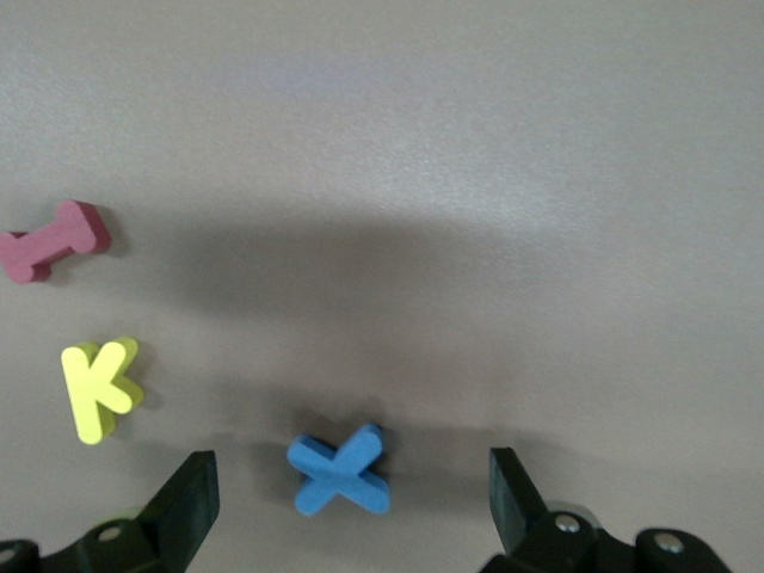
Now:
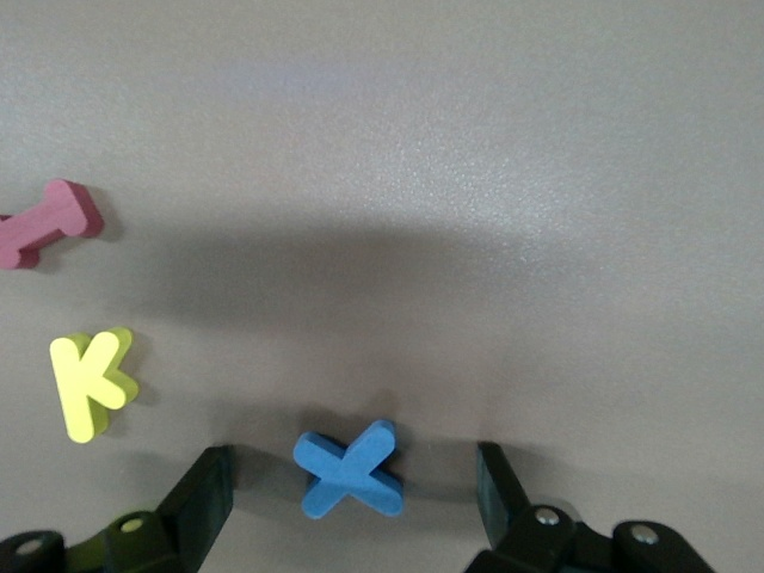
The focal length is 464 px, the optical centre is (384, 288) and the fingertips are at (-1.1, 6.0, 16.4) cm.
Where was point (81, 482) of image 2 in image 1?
[90, 481]
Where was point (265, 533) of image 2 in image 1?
[261, 528]
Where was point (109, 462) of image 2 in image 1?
[116, 462]
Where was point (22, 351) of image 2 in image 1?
[34, 358]
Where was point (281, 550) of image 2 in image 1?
[275, 545]
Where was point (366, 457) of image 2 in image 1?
[355, 459]
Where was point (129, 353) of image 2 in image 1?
[135, 361]
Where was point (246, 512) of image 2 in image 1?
[242, 509]
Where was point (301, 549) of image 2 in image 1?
[294, 544]
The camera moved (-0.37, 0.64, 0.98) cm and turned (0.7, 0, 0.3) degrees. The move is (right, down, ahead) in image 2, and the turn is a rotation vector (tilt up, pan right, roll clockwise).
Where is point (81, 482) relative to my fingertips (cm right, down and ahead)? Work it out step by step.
Same point in image 1: (90, 481)
Lens distortion: small
Corrected for the turn = (90, 481) rotated by (-0.7, 0, -0.3) degrees = (90, 489)
Shift in x = 90 - 81 = 9 px, too small to triangulate
Depth ~ 14.9 cm
Right of the camera ~ -9.9 cm
Down from the camera ~ 6.3 cm
Offset = (right, down, depth) - fingertips = (-9.9, 6.3, 14.9) - (-1.1, 6.0, 16.4) = (-8.8, 0.3, -1.5) cm
Between the fingers? no
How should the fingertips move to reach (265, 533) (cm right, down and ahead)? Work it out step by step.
Same point in image 1: (261, 528)
Lens distortion: small
Corrected for the turn = (261, 528) rotated by (-0.7, 0, -0.3) degrees = (261, 536)
Shift in x = 261 - 265 = -4 px, too small to triangulate
Depth ~ 14.9 cm
Right of the camera ~ -3.9 cm
Down from the camera ~ 8.0 cm
Offset = (right, down, depth) - fingertips = (-3.9, 8.0, 14.9) - (-1.1, 6.0, 16.4) = (-2.8, 2.0, -1.5) cm
Between the fingers? maybe
